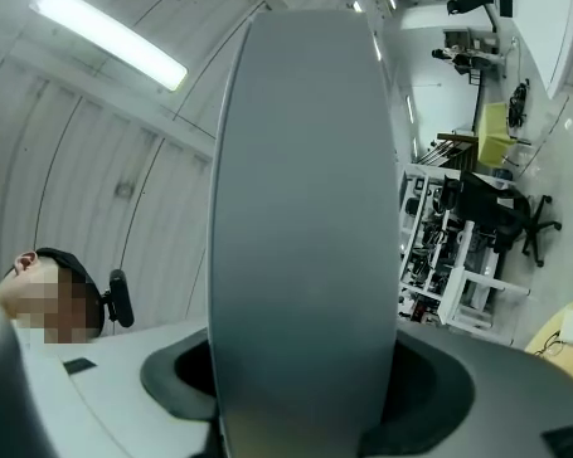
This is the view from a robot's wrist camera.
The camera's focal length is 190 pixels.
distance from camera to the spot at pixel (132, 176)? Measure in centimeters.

Roughly 129.1 cm.

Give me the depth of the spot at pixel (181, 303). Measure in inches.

Roughly 72.5 in.

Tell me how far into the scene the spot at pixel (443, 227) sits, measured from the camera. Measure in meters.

Roughly 2.209 m.

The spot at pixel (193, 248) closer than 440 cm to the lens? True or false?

True.

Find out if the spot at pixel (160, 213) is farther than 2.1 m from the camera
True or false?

False.

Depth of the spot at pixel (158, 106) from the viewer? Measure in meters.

Roughly 1.251 m.

